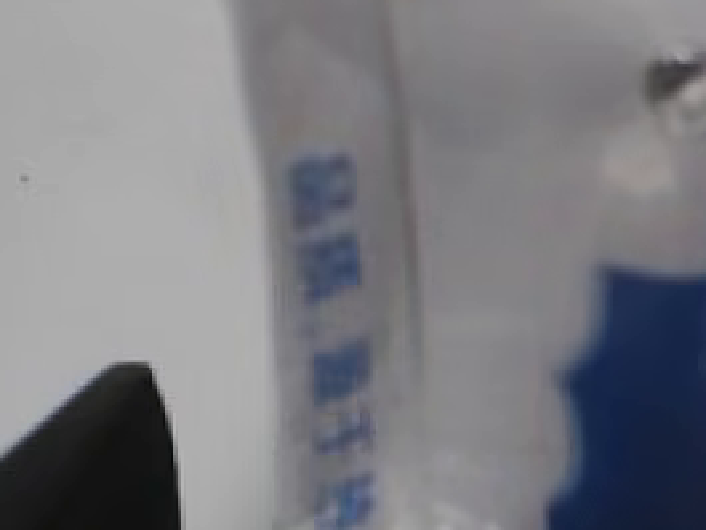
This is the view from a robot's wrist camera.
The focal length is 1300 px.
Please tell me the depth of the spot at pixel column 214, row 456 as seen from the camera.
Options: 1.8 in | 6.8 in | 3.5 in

6.8 in

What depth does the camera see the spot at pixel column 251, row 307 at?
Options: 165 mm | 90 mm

165 mm

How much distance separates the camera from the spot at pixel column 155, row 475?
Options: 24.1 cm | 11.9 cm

11.9 cm

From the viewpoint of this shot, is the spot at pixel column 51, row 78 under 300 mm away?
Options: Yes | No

Yes

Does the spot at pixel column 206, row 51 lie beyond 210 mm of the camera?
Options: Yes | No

No

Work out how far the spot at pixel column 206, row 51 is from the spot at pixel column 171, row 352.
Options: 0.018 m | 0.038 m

0.038 m

